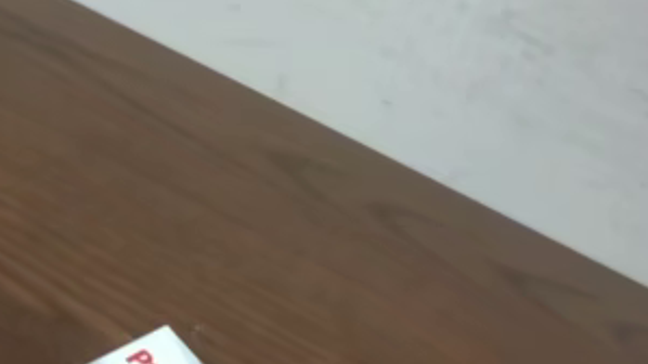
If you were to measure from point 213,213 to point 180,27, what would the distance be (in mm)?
229

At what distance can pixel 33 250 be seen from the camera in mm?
342

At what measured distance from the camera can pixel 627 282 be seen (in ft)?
2.061

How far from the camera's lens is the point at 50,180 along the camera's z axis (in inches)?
15.43

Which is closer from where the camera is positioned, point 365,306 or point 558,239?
point 365,306

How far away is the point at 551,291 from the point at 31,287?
0.388 m

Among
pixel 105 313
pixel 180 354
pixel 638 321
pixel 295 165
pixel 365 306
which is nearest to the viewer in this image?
pixel 180 354

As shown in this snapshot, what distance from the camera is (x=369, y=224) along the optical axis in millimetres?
516

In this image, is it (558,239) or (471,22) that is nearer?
(471,22)

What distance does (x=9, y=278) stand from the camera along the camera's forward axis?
319 millimetres

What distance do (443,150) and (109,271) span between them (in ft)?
1.118

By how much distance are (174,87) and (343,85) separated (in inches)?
5.60

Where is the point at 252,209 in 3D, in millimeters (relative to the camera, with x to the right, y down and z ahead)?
(-48, 18, 463)

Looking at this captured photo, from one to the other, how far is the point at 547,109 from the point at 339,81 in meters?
0.165

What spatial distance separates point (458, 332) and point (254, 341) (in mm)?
150

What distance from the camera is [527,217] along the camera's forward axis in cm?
62.6

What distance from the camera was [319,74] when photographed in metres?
0.600

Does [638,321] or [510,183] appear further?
[510,183]

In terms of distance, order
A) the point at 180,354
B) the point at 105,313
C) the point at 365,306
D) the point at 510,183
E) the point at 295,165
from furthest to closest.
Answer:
the point at 510,183 → the point at 295,165 → the point at 365,306 → the point at 105,313 → the point at 180,354

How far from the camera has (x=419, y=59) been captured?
582 millimetres

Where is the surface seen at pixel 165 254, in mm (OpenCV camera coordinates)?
(-89, 41, 386)

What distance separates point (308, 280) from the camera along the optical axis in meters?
0.427

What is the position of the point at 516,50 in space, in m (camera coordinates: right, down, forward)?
(0.146, -0.100, 0.568)
